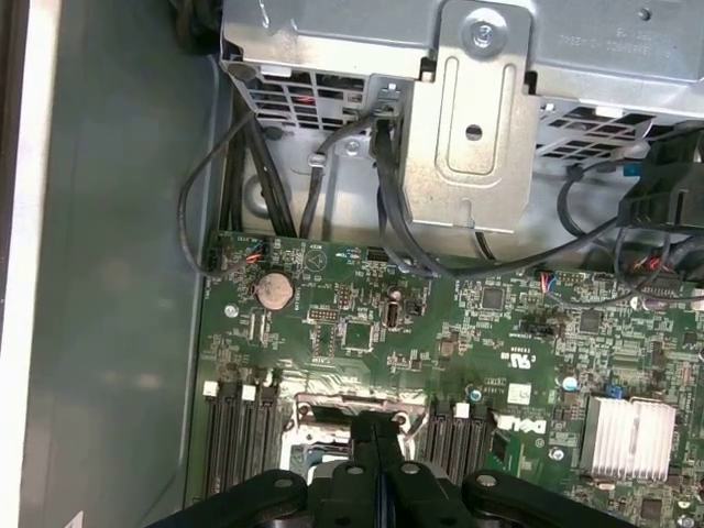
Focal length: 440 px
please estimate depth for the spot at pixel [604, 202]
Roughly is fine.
roughly 0.26 metres

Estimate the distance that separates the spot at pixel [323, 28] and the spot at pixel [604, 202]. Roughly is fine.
roughly 0.20 metres

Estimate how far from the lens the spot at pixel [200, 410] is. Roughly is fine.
roughly 0.25 metres

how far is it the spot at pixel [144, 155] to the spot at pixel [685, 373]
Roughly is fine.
roughly 0.30 metres

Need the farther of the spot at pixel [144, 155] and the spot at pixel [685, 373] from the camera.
the spot at pixel [685, 373]

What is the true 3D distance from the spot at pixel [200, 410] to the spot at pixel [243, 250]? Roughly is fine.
roughly 0.09 metres

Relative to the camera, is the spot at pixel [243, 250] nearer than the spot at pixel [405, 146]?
nope

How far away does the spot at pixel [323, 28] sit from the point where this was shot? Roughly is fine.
roughly 0.16 metres

